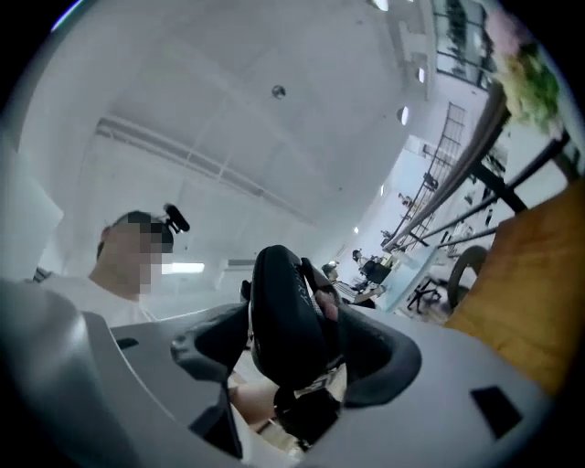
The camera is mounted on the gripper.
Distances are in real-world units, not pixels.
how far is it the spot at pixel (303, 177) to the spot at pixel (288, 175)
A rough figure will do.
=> about 0.5 metres
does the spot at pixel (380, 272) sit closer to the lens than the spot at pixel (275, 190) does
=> yes
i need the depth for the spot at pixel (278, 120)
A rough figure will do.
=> about 2.1 metres
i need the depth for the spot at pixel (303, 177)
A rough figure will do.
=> about 3.4 metres
